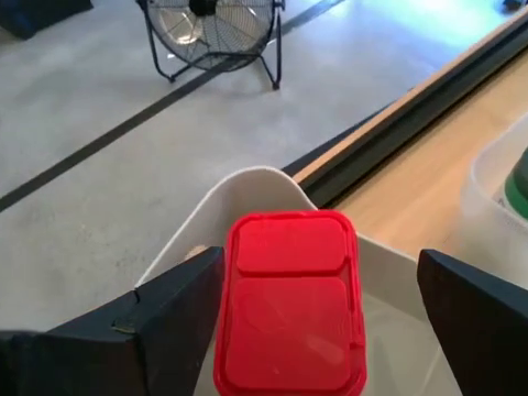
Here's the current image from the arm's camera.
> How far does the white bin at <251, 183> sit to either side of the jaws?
Roughly 25 mm to the left for the white bin at <251, 183>.
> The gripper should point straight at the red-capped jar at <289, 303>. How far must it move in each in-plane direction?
Jog 9 mm to the left and 13 mm down.
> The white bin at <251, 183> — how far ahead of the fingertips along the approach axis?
46 mm in the pointing direction.
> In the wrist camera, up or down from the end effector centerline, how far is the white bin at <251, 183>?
Go 12 mm up.
